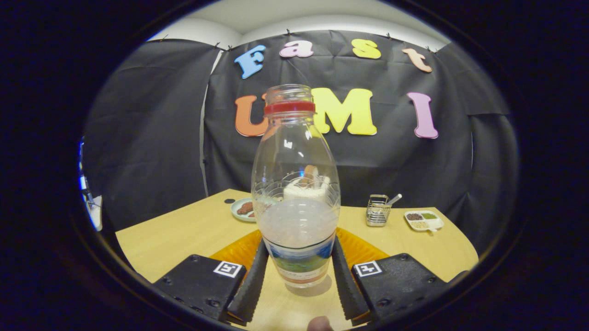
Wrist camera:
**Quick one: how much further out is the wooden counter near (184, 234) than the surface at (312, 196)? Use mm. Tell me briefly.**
Around 278 mm, I think.

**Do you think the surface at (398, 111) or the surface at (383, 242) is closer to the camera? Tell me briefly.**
the surface at (383, 242)

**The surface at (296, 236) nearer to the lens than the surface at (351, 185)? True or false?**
true

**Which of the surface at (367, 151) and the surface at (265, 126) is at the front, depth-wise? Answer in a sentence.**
Pretty sure it's the surface at (367, 151).

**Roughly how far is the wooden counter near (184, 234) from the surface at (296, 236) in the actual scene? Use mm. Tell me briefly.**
522 mm or so.

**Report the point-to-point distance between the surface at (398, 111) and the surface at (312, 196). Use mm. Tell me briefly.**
~774 mm

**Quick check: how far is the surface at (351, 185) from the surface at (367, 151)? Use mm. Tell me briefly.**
approx 196 mm

